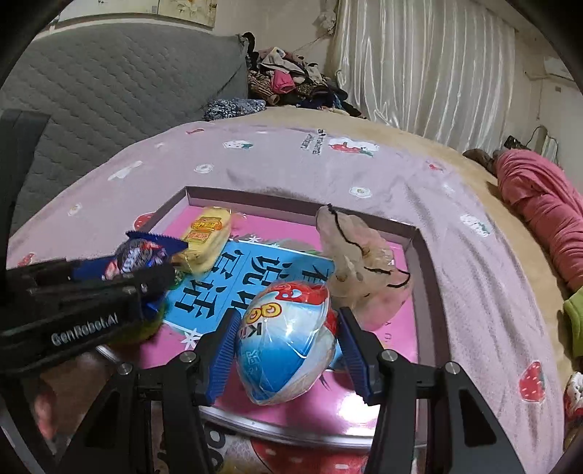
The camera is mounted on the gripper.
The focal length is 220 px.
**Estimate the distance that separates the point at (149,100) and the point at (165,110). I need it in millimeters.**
about 99 mm

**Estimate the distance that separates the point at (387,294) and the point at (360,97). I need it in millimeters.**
about 2292 mm

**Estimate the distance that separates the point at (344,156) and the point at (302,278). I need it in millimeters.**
about 361 mm

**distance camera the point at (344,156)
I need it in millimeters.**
about 455 mm

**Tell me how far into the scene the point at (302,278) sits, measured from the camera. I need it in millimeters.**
about 208 mm

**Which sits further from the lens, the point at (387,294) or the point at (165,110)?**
the point at (165,110)

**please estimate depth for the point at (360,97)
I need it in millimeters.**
about 1717 mm

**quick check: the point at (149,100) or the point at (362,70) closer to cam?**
the point at (149,100)

